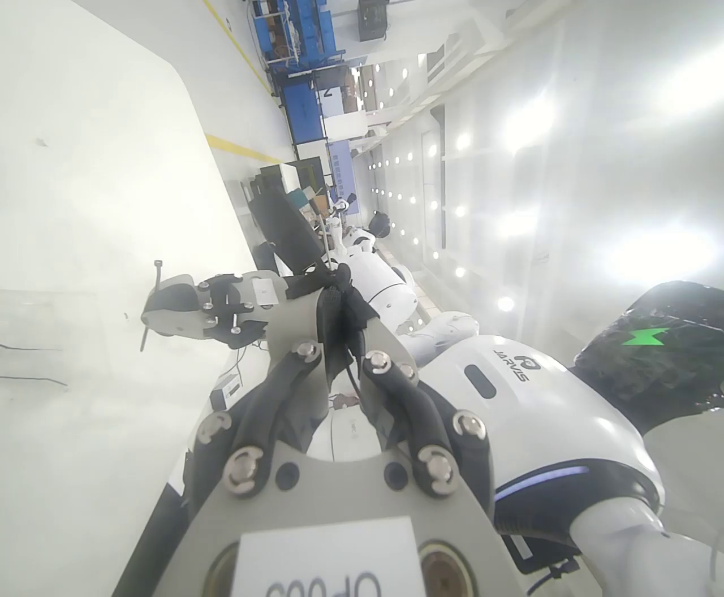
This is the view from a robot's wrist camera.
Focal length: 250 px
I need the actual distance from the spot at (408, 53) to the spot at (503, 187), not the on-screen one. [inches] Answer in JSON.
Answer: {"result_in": 119.1}
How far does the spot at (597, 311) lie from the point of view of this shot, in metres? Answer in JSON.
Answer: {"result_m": 3.665}
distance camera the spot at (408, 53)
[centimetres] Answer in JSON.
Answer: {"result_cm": 464.5}
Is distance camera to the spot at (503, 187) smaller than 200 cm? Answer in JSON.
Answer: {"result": false}
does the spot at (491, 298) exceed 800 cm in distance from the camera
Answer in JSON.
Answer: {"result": false}
